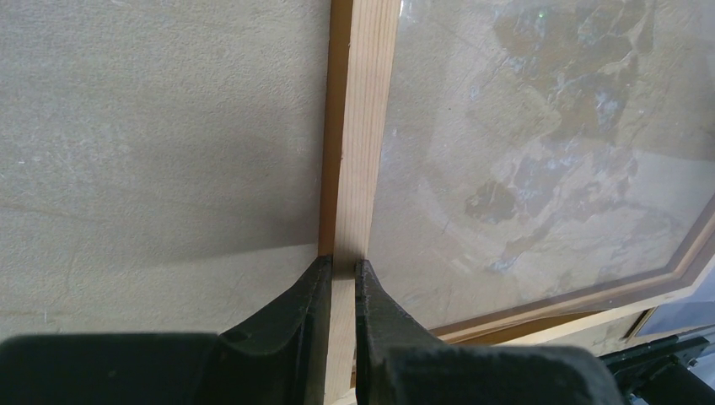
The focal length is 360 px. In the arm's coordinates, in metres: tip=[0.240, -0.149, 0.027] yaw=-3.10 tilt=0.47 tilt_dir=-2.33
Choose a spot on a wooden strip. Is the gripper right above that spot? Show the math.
Wooden strip: pixel (363, 18)
Spot straight below the gripper: (331, 241)
Offset right in the image ≈ 0.010 m
Offset up in the image ≈ 0.090 m
Image right, in the arm's axes = (cos(yaw), sin(yaw)) = (cos(-3.10), sin(-3.10)) = (-0.999, -0.042)
Image up, in the arm's axes = (-sin(yaw), cos(yaw)) = (0.042, -0.999)
Move = offset right × image right + offset up × image up = 0.010 × (-0.999, -0.042) + 0.090 × (0.042, -0.999) = (-0.006, -0.090) m
Goal = tip + move = (0.240, -0.149) + (-0.006, -0.090) = (0.234, -0.239) m
Distance to move = √((-0.006)² + (-0.090)²) = 0.090 m
Lined up (within 0.02 m)? 0.090 ≥ 0.02, so no
